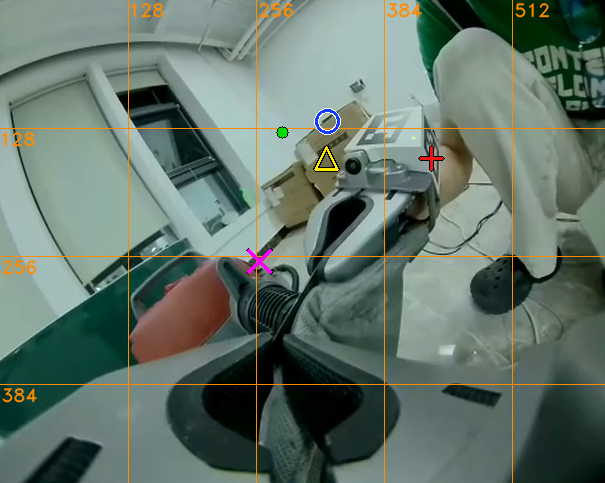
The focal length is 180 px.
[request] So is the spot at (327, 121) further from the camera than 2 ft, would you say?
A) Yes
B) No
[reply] A) Yes
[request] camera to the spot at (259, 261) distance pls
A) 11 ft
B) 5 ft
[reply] B) 5 ft
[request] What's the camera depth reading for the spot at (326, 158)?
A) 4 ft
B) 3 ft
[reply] A) 4 ft
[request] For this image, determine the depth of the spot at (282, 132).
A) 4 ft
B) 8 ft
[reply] B) 8 ft
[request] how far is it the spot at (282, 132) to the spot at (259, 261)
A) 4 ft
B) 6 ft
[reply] B) 6 ft
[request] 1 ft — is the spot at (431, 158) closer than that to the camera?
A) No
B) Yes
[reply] B) Yes
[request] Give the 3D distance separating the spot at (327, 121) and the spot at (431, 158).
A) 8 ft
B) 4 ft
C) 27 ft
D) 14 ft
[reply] B) 4 ft
